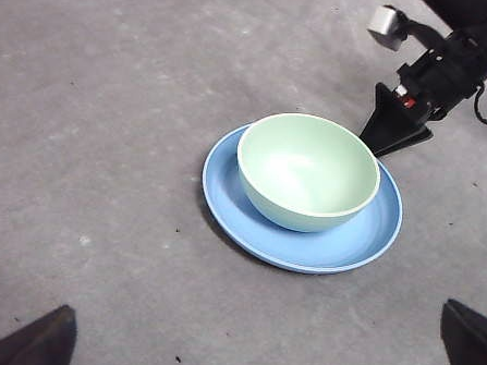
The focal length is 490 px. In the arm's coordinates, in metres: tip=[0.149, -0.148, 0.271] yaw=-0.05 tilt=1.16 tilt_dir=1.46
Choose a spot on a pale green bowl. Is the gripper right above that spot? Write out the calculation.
Pale green bowl: at (307, 169)
Where the gripper would land: below the image
Offset right in the image ≈ 0.083 m
Offset up in the image ≈ 0.335 m
Image right, in the arm's axes = (cos(yaw), sin(yaw)) = (cos(-0.05), sin(-0.05)) = (0.999, -0.050)
Image up, in the arm's axes = (-sin(yaw), cos(yaw)) = (0.050, 0.999)
Move = offset right × image right + offset up × image up = 0.083 × (0.999, -0.050) + 0.335 × (0.050, 0.999) = (0.100, 0.331) m
Target = tip + move = (0.149, -0.148) + (0.100, 0.331) = (0.249, 0.183) m
Length of the move = √(0.100² + 0.331²) = 0.346 m
Lined up (within 0.02 m)? 0.346 ≥ 0.02, so no
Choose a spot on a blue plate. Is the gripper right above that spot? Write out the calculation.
Blue plate: at (340, 252)
Where the gripper would land: below the image
Offset right in the image ≈ 0.108 m
Offset up in the image ≈ 0.228 m
Image right, in the arm's axes = (cos(yaw), sin(yaw)) = (cos(-0.05), sin(-0.05)) = (0.999, -0.050)
Image up, in the arm's axes = (-sin(yaw), cos(yaw)) = (0.050, 0.999)
Move = offset right × image right + offset up × image up = 0.108 × (0.999, -0.050) + 0.228 × (0.050, 0.999) = (0.119, 0.222) m
Target = tip + move = (0.149, -0.148) + (0.119, 0.222) = (0.268, 0.074) m
Length of the move = √(0.119² + 0.222²) = 0.252 m
Lined up (within 0.02 m)? 0.252 ≥ 0.02, so no
